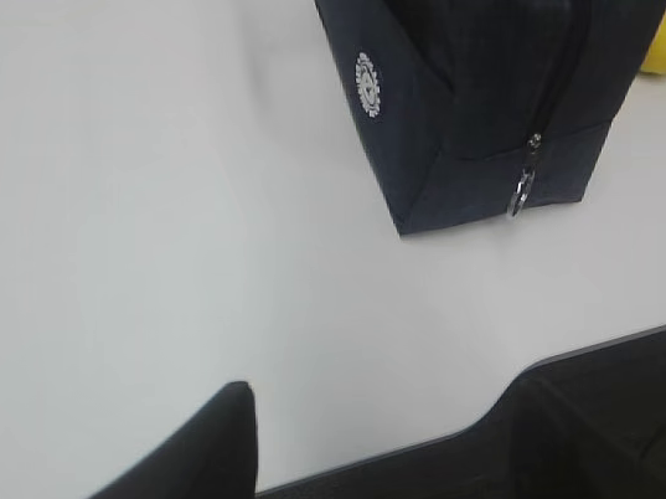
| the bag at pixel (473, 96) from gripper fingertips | 16.9 cm. |
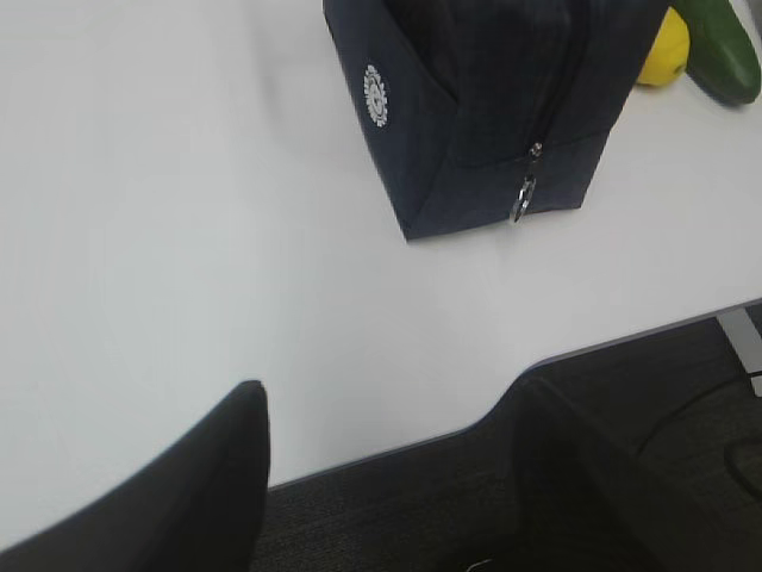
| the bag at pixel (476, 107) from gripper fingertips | 16.9 cm. |
